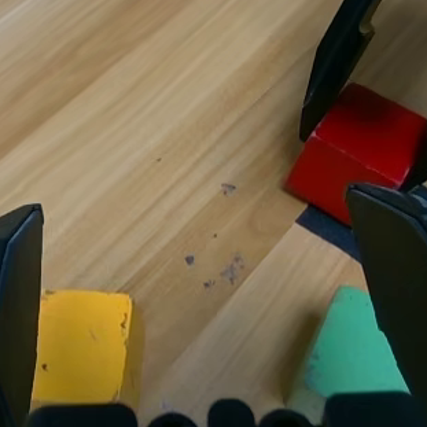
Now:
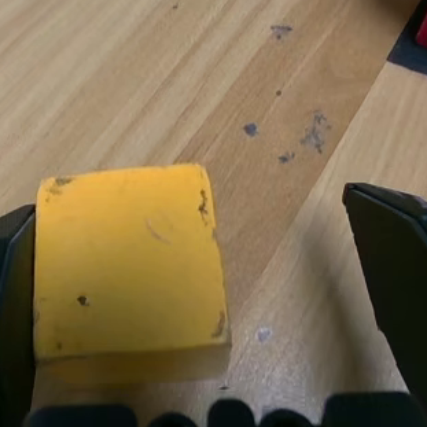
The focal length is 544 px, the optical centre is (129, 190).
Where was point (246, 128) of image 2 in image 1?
[187, 258]
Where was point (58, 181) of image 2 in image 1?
[47, 292]
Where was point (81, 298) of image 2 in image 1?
[45, 367]
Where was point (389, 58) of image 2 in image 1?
[297, 220]
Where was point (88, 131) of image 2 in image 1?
[82, 244]
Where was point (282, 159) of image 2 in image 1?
[205, 285]
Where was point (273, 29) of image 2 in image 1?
[223, 186]
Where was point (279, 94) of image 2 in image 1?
[215, 236]
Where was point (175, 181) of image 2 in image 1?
[111, 304]
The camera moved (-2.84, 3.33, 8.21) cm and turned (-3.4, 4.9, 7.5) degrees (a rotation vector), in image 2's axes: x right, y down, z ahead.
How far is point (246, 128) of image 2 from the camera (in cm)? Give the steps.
In image 1: (187, 258)
Lens distortion: small
With the camera's turn undone = (187, 258) rotated by (3.4, -4.9, -7.5) degrees = (146, 220)
Parallax in x = 146 - 246 = -100 px
Pixels from centre = 146 - 129 = 17 px
Depth = (focal length * move right - pixels from centre * move ahead) / parallax = (544 * (-2.84) - 17 * 8.21) / (-100) = (-1544.96 - 139.57) / (-100) = -1684.53 / (-100) = 16.8 cm
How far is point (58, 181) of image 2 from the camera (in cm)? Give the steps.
In image 1: (47, 292)
Lens distortion: small
With the camera's turn undone = (47, 292) rotated by (3.4, -4.9, -7.5) degrees = (12, 273)
Parallax in y = 273 - 181 = 92 px
Pixels from centre = 273 - 190 = 83 px
Depth = (focal length * move down - pixels from centre * move ahead) / parallax = (544 * 3.33 - 83 * 8.21) / 92 = (1811.52 - 681.43) / 92 = 1130.09 / 92 = 12.3 cm
